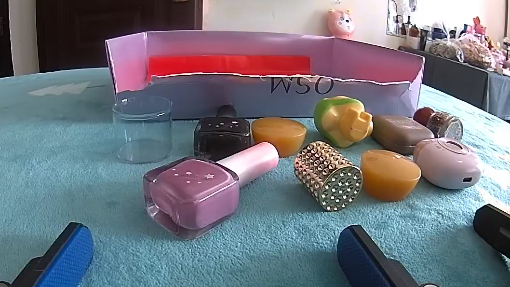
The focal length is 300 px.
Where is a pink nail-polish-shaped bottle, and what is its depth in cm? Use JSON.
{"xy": [190, 195], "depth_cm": 11.6}
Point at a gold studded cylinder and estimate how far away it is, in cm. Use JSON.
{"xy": [329, 177], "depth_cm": 12.8}
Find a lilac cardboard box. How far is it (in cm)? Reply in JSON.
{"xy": [380, 75], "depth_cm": 33.9}
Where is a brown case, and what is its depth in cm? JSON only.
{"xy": [399, 133], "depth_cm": 19.0}
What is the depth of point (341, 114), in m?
0.19
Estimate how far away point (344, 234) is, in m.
0.10
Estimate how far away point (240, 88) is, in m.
0.23
